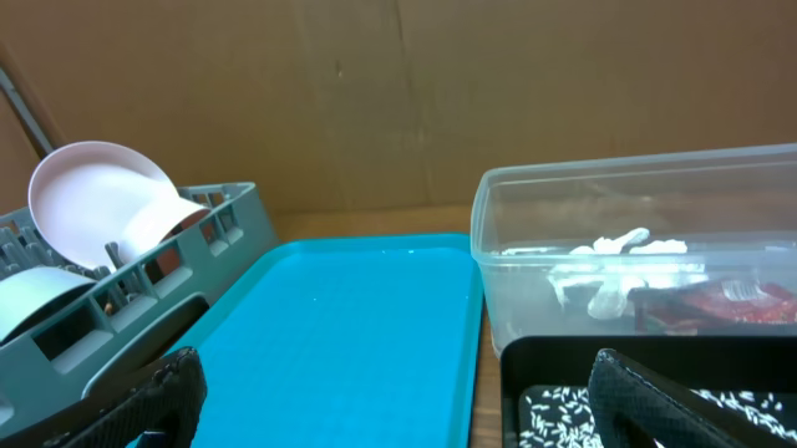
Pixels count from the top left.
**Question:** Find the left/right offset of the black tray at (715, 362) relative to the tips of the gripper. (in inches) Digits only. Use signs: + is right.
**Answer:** 8.5

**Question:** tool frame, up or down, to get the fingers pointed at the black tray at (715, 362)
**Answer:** down

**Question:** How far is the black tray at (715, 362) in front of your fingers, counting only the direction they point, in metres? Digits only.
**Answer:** 0.136

